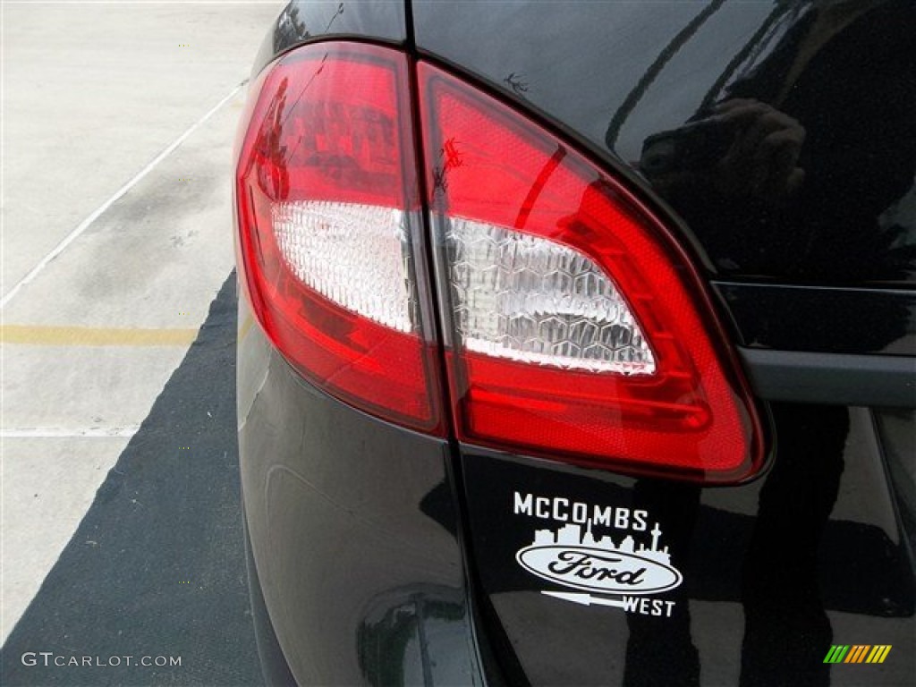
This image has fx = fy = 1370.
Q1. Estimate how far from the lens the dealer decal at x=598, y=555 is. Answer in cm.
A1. 84.7

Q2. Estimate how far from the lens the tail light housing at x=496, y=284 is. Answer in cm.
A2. 82.5

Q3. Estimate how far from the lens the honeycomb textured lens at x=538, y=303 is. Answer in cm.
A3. 82.1

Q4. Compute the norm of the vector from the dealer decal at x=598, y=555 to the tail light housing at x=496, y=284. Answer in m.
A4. 0.179

